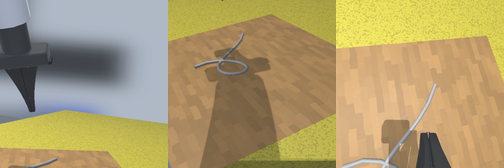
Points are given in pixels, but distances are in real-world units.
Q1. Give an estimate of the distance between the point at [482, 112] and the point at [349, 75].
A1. Around 24.5 cm

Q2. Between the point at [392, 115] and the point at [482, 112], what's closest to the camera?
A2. The point at [392, 115]

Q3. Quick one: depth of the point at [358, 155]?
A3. Around 19.2 cm

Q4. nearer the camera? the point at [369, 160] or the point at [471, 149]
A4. The point at [369, 160]

